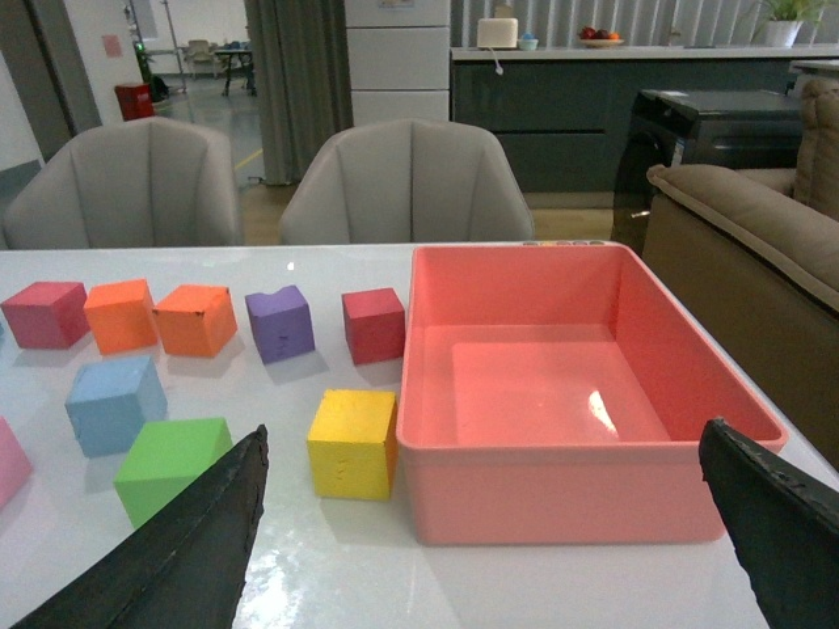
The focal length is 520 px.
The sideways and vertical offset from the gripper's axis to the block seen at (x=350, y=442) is 0.059 m to the left and 0.198 m down.
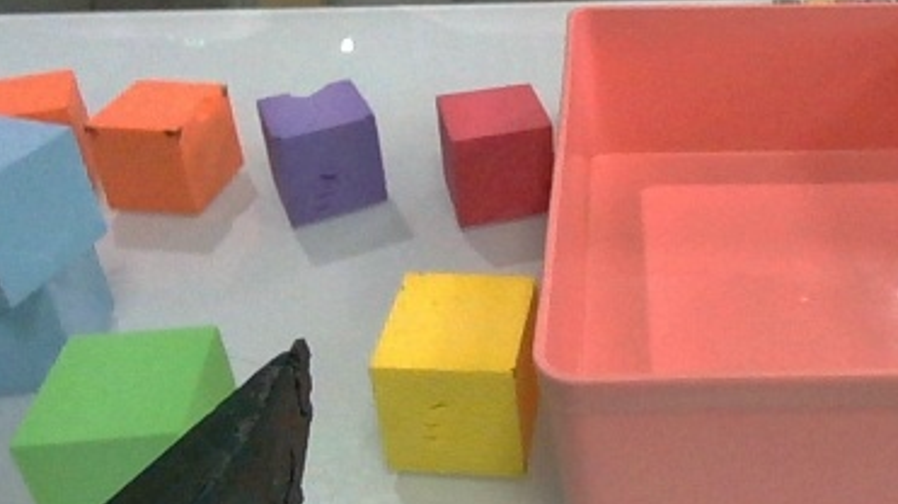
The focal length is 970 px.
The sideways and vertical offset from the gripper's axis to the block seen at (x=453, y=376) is 0.063 m to the left and 0.199 m down.
